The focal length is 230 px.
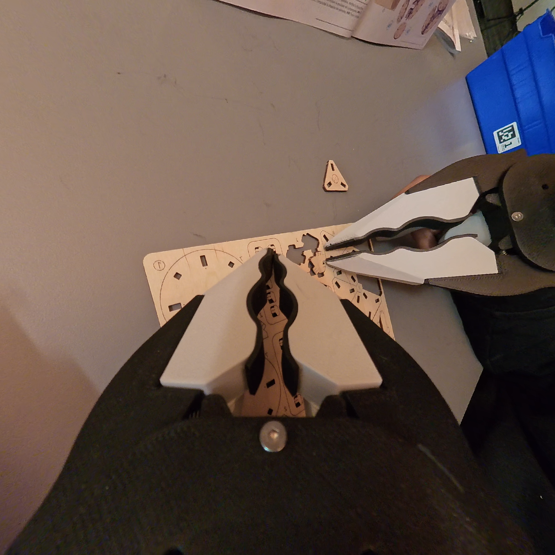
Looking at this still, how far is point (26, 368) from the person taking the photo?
0.296 ft

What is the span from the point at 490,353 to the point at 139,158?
425mm

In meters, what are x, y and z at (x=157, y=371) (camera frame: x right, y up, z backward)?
(-0.035, -0.027, -0.067)

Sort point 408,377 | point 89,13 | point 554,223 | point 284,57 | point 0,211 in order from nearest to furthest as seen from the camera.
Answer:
1. point 408,377
2. point 0,211
3. point 89,13
4. point 554,223
5. point 284,57

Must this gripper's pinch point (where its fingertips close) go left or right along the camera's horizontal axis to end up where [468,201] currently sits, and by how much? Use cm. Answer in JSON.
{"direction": "right", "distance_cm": 12.3}

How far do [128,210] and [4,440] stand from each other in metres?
0.10

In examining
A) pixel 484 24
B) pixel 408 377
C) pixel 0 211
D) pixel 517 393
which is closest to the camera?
pixel 408 377

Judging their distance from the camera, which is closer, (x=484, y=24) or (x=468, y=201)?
(x=468, y=201)

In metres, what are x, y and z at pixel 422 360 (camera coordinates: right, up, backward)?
(0.154, -0.089, -0.247)

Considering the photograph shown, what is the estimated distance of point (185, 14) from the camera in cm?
14.2

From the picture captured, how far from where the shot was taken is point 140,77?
0.408ft

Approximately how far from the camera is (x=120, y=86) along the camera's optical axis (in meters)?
0.12

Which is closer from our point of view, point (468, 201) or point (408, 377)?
point (408, 377)

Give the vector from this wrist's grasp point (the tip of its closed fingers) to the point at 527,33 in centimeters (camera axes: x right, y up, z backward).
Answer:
(37.9, 35.5, -20.1)

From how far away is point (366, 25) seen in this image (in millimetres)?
234

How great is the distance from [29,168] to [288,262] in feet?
0.39

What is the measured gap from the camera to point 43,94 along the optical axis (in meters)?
0.10

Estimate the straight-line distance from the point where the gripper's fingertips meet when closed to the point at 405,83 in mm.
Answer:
314

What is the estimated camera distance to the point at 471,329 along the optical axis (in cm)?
30.4

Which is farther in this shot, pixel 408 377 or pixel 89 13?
pixel 89 13

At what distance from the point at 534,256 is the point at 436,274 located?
51 millimetres

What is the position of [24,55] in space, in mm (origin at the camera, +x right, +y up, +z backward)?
(-108, 95, -100)

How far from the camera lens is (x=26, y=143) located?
9.7cm

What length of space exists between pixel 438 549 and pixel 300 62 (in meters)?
0.27

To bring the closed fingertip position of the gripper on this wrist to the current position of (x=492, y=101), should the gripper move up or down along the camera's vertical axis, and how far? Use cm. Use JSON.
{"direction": "up", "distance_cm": 29.6}

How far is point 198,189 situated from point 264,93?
9.7 centimetres

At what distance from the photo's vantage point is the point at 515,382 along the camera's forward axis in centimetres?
30.4
